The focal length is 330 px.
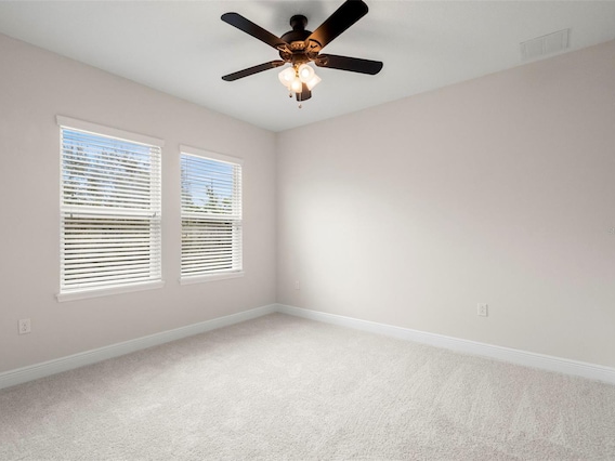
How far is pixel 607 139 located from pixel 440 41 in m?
1.54

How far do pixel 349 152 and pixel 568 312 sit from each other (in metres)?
2.76

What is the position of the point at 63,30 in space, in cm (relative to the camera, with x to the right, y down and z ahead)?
(-187, -152, 247)

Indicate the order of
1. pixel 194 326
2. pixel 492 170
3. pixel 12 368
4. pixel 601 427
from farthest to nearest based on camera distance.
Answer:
1. pixel 194 326
2. pixel 492 170
3. pixel 12 368
4. pixel 601 427

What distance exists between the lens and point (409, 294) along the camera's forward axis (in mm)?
3704

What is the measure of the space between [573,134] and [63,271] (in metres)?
4.49

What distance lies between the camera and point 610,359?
2672 millimetres

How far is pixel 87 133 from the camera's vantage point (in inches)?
117

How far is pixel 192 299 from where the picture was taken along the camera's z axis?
3828 mm

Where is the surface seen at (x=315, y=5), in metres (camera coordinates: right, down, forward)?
(0.05, -1.51, 2.21)

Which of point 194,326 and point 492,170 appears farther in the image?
point 194,326

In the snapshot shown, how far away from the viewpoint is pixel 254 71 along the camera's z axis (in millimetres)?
2485

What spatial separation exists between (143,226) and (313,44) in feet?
7.96

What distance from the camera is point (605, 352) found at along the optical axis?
8.82ft

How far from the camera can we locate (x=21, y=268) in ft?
8.45

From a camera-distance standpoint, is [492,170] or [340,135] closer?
[492,170]

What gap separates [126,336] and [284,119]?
10.4ft

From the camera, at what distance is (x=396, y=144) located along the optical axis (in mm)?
3809

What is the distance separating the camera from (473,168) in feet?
10.8

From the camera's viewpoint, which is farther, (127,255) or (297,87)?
(127,255)

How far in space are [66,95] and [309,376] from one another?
3204 millimetres

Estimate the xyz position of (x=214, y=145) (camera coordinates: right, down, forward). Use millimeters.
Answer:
(-1163, -1063, 4091)

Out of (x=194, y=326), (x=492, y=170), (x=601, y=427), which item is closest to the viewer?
(x=601, y=427)
